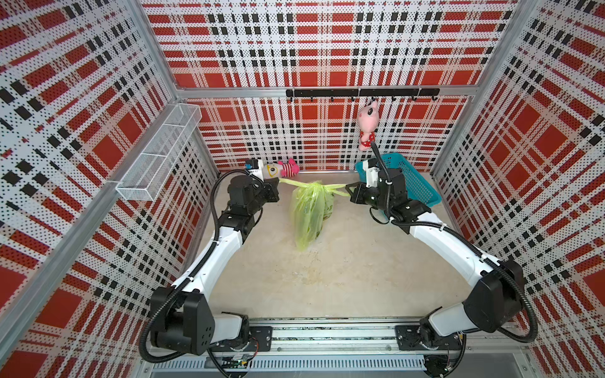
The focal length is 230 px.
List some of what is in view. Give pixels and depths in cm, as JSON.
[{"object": "pink hanging plush toy", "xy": [368, 116], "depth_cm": 92.9}, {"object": "pink striped plush toy", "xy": [289, 170], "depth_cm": 116.6}, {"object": "white wire mesh shelf", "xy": [143, 181], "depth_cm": 69.5}, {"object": "black hook rail", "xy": [414, 94], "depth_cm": 90.5}]
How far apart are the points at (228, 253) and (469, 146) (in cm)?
104.7
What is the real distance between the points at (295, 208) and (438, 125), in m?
0.771
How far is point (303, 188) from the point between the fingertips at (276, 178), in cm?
10.2
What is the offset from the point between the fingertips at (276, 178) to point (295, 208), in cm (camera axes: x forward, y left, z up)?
3.1, -6.5, -10.7
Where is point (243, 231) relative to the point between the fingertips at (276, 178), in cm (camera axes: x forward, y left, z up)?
-21.9, 4.7, -15.1
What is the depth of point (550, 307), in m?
0.663
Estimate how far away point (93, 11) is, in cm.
59.6
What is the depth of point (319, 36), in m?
0.781
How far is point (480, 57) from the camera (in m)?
0.838
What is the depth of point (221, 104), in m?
0.979
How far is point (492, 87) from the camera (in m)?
0.875
